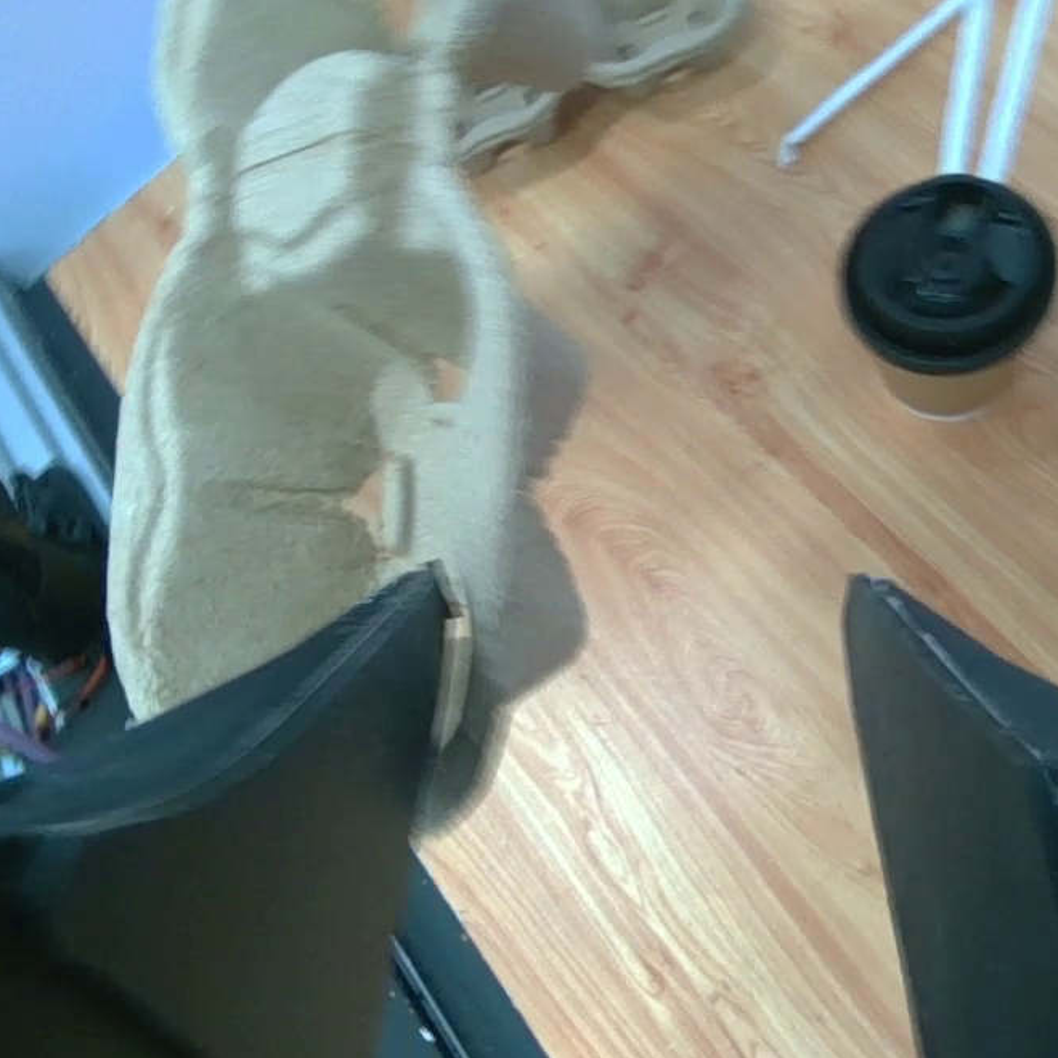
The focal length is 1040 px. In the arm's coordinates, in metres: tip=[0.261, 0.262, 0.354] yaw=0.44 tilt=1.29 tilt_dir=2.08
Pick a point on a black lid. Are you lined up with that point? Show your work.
Black lid: at (954, 251)
Where the gripper would land if lowered vertically: (843, 816)
Error right in the picture ≈ 0.070 m
Error up in the picture ≈ 0.206 m
Picture right, in the arm's axes = (cos(yaw), sin(yaw)) = (cos(0.44), sin(0.44)) = (0.905, 0.426)
Picture up, in the arm's axes = (-sin(yaw), cos(yaw)) = (-0.426, 0.905)
Move = error right * picture right + error up * picture up = 0.070 * (0.905, 0.426) + 0.206 * (-0.426, 0.905) = (-0.024, 0.216) m
Goal = tip + move = (0.261, 0.262) + (-0.024, 0.216) = (0.237, 0.478) m
Length of the move = sqrt((-0.024)^2 + 0.216^2) = 0.217 m
Lined up (within 0.02 m)? 0.217 >= 0.02, so no
